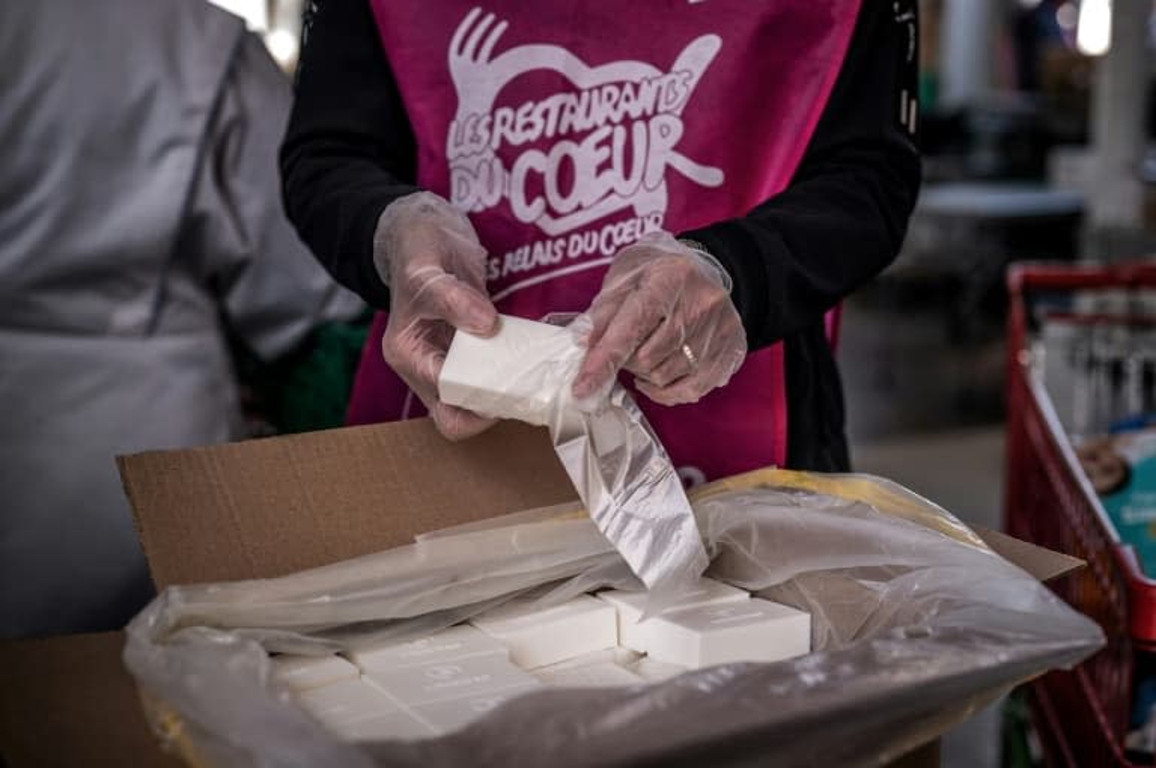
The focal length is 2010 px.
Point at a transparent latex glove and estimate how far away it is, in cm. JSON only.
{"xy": [431, 297], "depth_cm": 116.8}
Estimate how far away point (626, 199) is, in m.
1.338
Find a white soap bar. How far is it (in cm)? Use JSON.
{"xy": [449, 679], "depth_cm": 108.6}
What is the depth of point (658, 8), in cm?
132.7
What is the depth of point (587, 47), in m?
1.342
